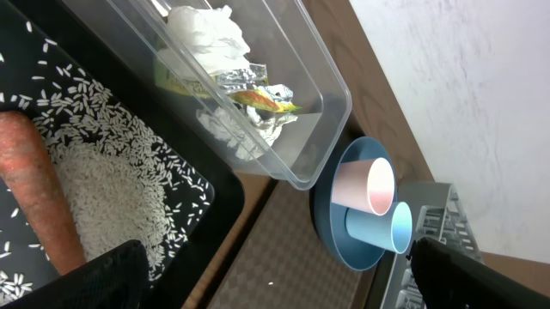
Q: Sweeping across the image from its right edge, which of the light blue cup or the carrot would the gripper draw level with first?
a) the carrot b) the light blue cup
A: b
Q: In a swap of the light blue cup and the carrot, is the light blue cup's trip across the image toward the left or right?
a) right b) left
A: b
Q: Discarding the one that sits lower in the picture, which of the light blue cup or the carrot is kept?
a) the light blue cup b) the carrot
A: b
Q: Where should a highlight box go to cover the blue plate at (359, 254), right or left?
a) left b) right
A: b
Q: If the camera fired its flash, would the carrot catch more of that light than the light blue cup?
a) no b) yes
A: b
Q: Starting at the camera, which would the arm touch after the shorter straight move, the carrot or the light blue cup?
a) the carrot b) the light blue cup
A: a
